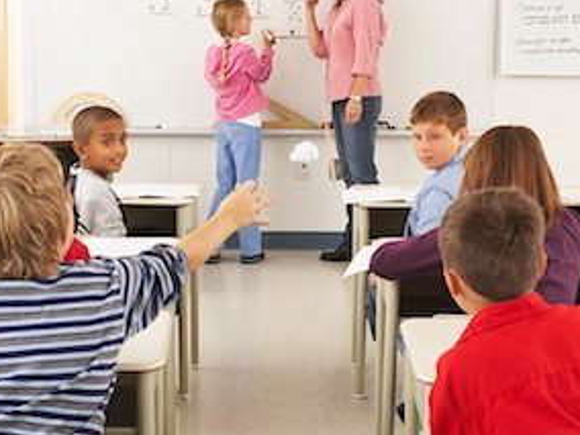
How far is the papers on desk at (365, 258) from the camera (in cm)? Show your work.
Edges: (343, 277), (401, 238)
Physical size ~ 17.7 cm
Size in the image = sqrt((401 - 343)**2 + (277 - 238)**2) = 70 px
Focal length ~ 1370 px
Depth = focal length * physical size / size in the image = 1370 * 17.7 / 70 = 346.4 cm
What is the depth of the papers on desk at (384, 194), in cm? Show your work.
Edges: (341, 195), (416, 194)
Physical size ~ 26.7 cm
Size in the image = sqrt((416 - 341)**2 + (195 - 194)**2) = 75 px
Depth = focal length * physical size / size in the image = 1370 * 26.7 / 75 = 487.7 cm
